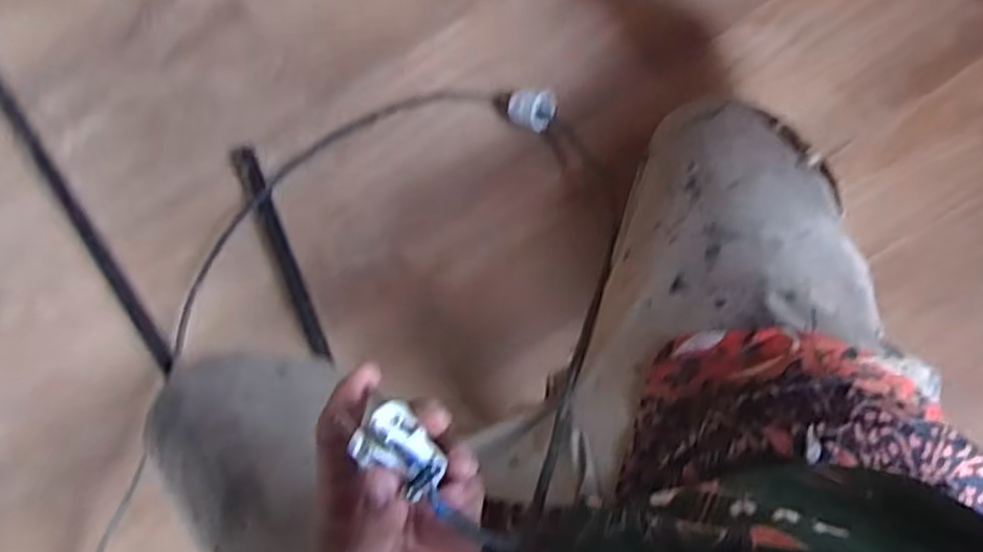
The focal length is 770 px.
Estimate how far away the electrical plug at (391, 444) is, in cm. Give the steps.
Opposite edges: (361, 421), (444, 477)
True size ≈ 4.6 cm
Apparent size = √((444 − 361)² + (477 − 421)²) = 100 px
Distance = focal length × true size / apparent size = 770 × 4.6 / 100 = 35.4 cm
